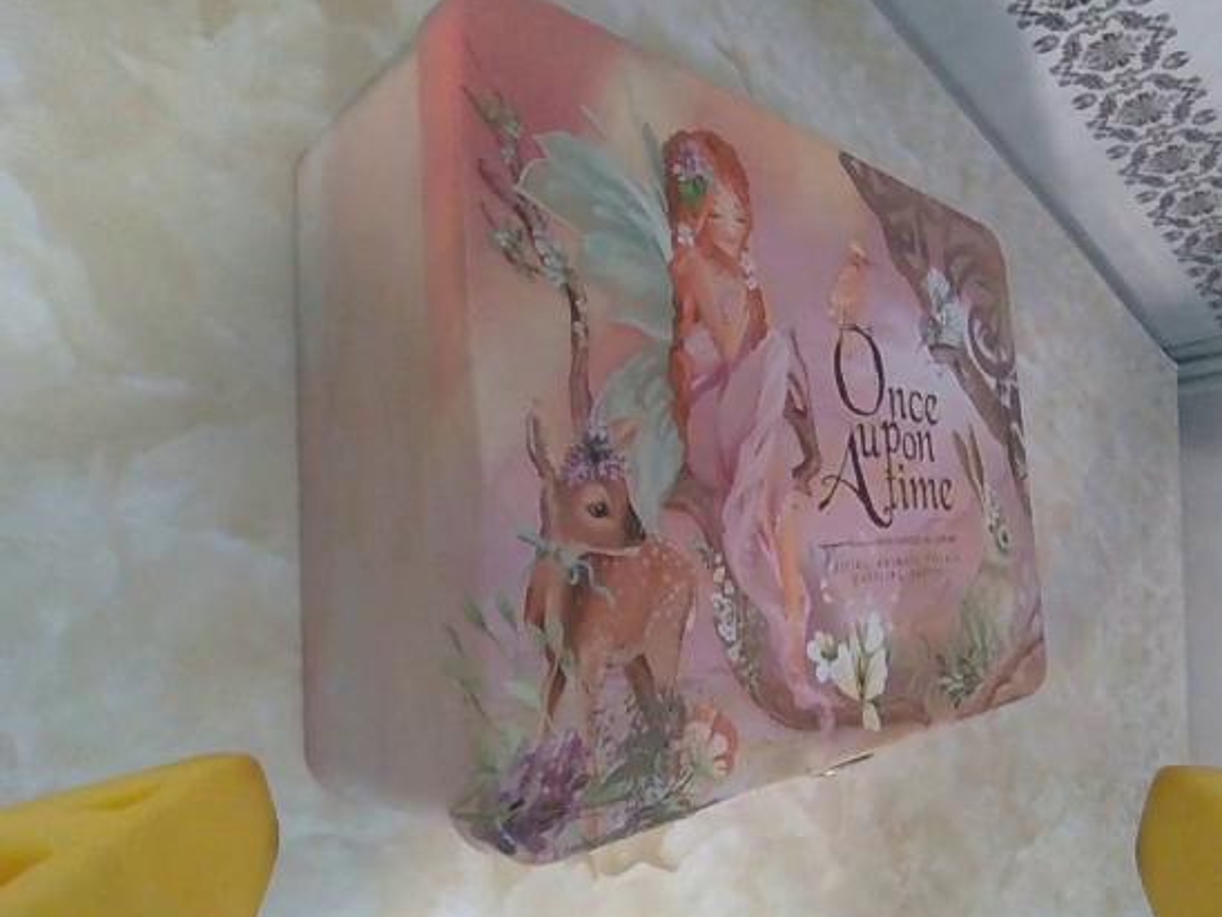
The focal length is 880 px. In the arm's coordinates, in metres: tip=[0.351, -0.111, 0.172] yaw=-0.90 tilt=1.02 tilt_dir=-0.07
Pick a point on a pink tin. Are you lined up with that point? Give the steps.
Pink tin: pixel (665, 507)
Where the gripper would land if lowered straight down: (191, 739)
Error right in the picture ≈ 0.062 m
Error up in the picture ≈ 0.052 m
Picture right, in the arm's axes = (cos(yaw), sin(yaw)) = (cos(-0.90), sin(-0.90)) = (0.622, -0.783)
Picture up, in the arm's axes = (-sin(yaw), cos(yaw)) = (0.783, 0.622)
Move = error right × picture right + error up × picture up = 0.062 × (0.622, -0.783) + 0.052 × (0.783, 0.622) = (0.079, -0.016) m
Goal = tip + move = (0.351, -0.111) + (0.079, -0.016) = (0.430, -0.127) m
Distance to move = √(0.079² + (-0.016)²) = 0.081 m
Lined up (within 0.02 m)? 0.081 ≥ 0.02, so no
